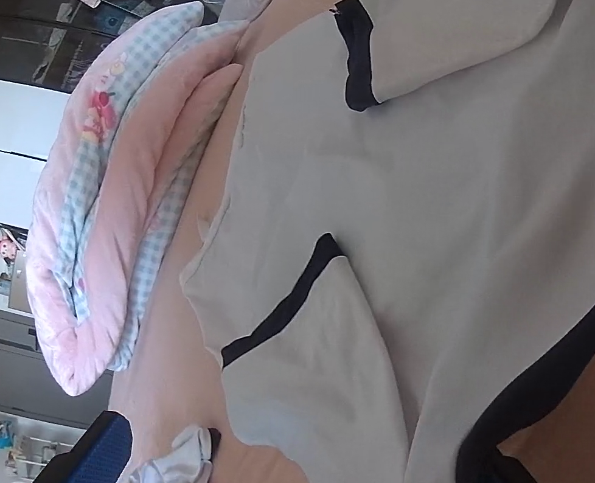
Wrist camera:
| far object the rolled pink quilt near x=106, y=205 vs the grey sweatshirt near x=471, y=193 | The rolled pink quilt. |
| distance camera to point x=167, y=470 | 318 mm. |
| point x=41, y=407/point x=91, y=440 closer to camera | Point x=91, y=440. |
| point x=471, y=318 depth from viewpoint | 114 mm. |
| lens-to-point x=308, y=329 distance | 185 mm. |
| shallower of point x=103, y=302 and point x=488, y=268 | Point x=488, y=268. |
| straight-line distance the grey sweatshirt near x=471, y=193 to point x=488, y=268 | 32 mm. |
